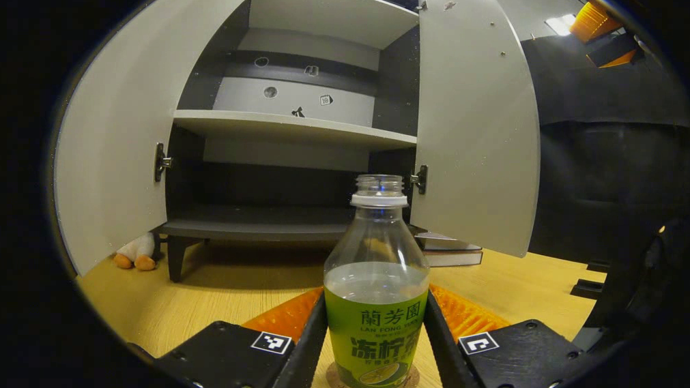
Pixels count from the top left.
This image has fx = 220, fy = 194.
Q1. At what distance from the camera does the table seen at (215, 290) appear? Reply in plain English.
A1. The camera sees the table seen at (215, 290) at a depth of 30.6 cm.

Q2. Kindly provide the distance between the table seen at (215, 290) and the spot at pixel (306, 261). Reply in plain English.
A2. Between the table seen at (215, 290) and the spot at pixel (306, 261), the distance is 24.1 cm.

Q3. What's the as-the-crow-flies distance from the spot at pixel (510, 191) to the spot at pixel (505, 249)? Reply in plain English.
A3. The spot at pixel (505, 249) lies at a distance from the spot at pixel (510, 191) of about 8.5 cm.

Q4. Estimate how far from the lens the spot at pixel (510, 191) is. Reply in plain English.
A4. The spot at pixel (510, 191) lies at roughly 21.4 cm from the camera.

